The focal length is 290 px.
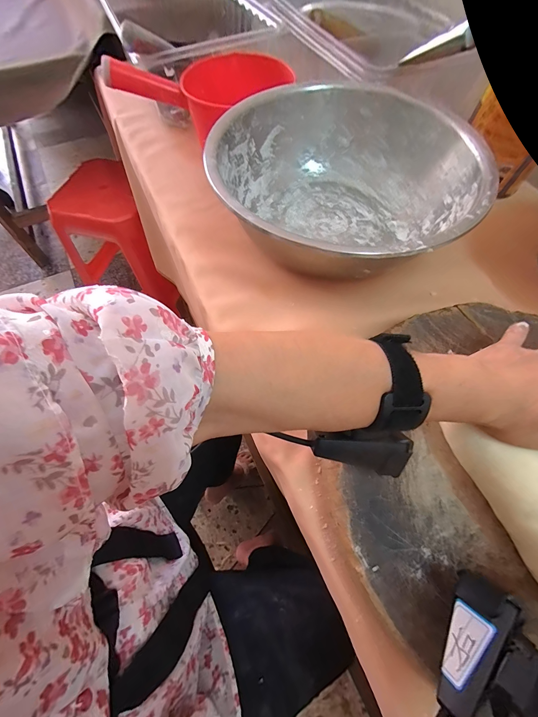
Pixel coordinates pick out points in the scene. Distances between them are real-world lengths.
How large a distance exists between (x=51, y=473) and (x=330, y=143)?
0.58 m

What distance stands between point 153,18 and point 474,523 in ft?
3.64

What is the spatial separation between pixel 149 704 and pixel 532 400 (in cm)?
36.8

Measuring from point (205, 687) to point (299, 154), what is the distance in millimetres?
740

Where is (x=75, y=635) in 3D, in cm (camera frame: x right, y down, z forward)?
(-11.0, 15.7, 15.5)

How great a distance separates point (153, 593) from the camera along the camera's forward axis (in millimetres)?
256

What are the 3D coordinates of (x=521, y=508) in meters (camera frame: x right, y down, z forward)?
(0.174, 0.104, 0.204)

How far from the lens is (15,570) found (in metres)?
0.12

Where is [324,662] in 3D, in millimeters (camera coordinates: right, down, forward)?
(69, 385, 357)

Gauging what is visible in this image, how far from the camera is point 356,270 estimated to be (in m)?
0.34

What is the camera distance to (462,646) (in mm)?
172

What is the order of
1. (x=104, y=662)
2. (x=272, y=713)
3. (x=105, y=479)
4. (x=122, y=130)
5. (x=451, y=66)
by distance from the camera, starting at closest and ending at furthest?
1. (x=105, y=479)
2. (x=104, y=662)
3. (x=272, y=713)
4. (x=451, y=66)
5. (x=122, y=130)

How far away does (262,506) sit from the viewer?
2.953 ft

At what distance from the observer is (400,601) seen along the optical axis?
21.2 centimetres

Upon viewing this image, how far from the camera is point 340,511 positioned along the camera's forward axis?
242 mm

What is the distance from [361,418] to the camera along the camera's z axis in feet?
0.59

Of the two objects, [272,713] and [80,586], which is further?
[272,713]

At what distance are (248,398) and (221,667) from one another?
38.7 cm

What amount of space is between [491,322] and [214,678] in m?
0.51

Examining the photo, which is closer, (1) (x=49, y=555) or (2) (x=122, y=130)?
(1) (x=49, y=555)

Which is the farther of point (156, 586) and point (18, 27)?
point (18, 27)

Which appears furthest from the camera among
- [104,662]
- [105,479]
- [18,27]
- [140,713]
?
[18,27]

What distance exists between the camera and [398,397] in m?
0.18
